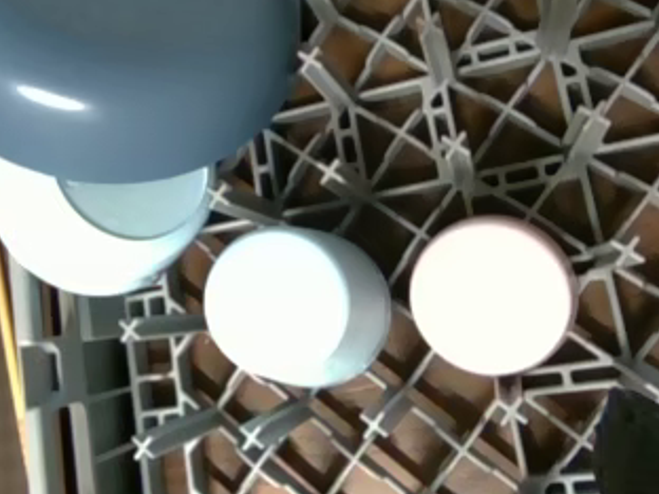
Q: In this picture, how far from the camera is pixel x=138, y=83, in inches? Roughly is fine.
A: 11 in.
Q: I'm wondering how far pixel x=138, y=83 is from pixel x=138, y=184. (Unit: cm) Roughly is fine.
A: 5 cm.
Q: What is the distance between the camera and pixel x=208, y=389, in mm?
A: 388 mm.
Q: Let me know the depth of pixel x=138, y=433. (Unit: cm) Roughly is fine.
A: 38 cm.
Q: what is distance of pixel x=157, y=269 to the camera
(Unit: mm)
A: 333 mm.
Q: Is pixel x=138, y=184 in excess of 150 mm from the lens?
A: Yes.
